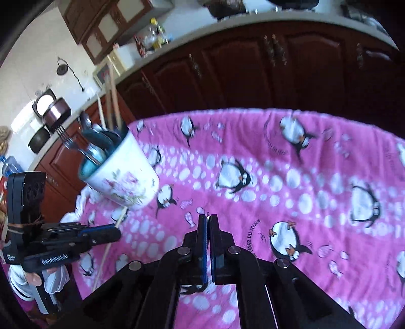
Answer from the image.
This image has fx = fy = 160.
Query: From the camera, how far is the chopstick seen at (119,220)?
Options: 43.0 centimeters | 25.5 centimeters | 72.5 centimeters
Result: 25.5 centimeters
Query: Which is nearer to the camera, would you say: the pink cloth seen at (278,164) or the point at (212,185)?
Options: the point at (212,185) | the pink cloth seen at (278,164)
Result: the pink cloth seen at (278,164)
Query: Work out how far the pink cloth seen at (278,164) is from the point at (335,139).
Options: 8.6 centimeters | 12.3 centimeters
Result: 8.6 centimeters
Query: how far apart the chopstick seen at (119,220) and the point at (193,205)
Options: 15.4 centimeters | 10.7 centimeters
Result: 15.4 centimeters
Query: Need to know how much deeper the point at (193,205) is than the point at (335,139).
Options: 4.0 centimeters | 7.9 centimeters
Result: 7.9 centimeters
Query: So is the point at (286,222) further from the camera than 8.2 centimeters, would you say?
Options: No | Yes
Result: Yes
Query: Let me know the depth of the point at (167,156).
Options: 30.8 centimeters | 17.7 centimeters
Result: 30.8 centimeters
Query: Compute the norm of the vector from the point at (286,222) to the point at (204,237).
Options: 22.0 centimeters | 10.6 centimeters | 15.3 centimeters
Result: 10.6 centimeters
